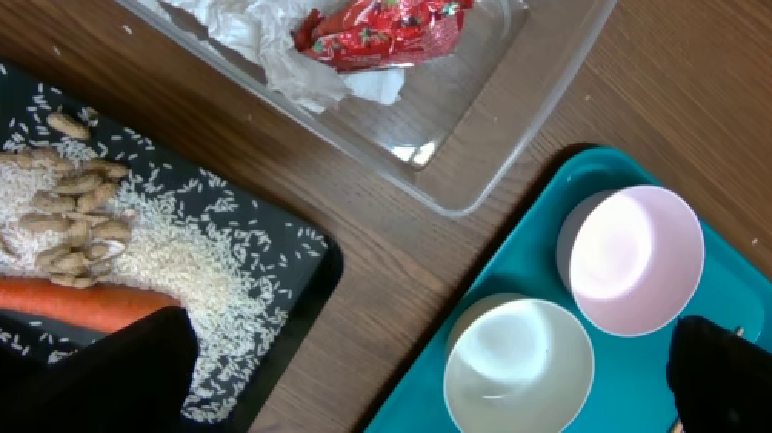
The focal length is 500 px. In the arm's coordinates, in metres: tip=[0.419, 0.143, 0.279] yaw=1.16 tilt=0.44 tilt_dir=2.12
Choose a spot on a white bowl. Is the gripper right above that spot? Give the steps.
White bowl: at (519, 356)
Going straight down, the gripper lands at: (331, 166)
Error right in the picture ~ 0.148 m
Error up in the picture ~ -0.158 m
Picture right, in the arm's axes = (cos(yaw), sin(yaw)) = (cos(1.16), sin(1.16)) = (0.399, 0.917)
Picture up, in the arm's axes = (-sin(yaw), cos(yaw)) = (-0.917, 0.399)
Move = error right * picture right + error up * picture up = 0.148 * (0.399, 0.917) + (-0.158) * (-0.917, 0.399) = (0.204, 0.073) m
Goal = tip + move = (0.419, 0.143) + (0.204, 0.073) = (0.623, 0.216) m
Length of the move = sqrt(0.204**2 + 0.073**2) = 0.217 m
Lined up (within 0.02 m)? 0.217 >= 0.02, so no
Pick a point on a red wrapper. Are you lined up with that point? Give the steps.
Red wrapper: at (395, 28)
Going straight down, the gripper lands at: (331, 166)
Error right in the picture ~ 0.036 m
Error up in the picture ~ 0.093 m
Picture right, in the arm's axes = (cos(yaw), sin(yaw)) = (cos(1.16), sin(1.16)) = (0.399, 0.917)
Picture up, in the arm's axes = (-sin(yaw), cos(yaw)) = (-0.917, 0.399)
Move = error right * picture right + error up * picture up = 0.036 * (0.399, 0.917) + 0.093 * (-0.917, 0.399) = (-0.071, 0.070) m
Goal = tip + move = (0.419, 0.143) + (-0.071, 0.070) = (0.348, 0.213) m
Length of the move = sqrt((-0.071)**2 + 0.070**2) = 0.100 m
Lined up (within 0.02 m)? 0.100 >= 0.02, so no
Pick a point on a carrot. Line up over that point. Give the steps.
Carrot: at (102, 307)
Going straight down, the gripper lands at: (331, 166)
Error right in the picture ~ -0.148 m
Error up in the picture ~ -0.088 m
Picture right, in the arm's axes = (cos(yaw), sin(yaw)) = (cos(1.16), sin(1.16)) = (0.399, 0.917)
Picture up, in the arm's axes = (-sin(yaw), cos(yaw)) = (-0.917, 0.399)
Move = error right * picture right + error up * picture up = -0.148 * (0.399, 0.917) + (-0.088) * (-0.917, 0.399) = (0.022, -0.171) m
Goal = tip + move = (0.419, 0.143) + (0.022, -0.171) = (0.441, -0.028) m
Length of the move = sqrt(0.022**2 + (-0.171)**2) = 0.172 m
Lined up already (within 0.02 m)? 0.172 >= 0.02, so no
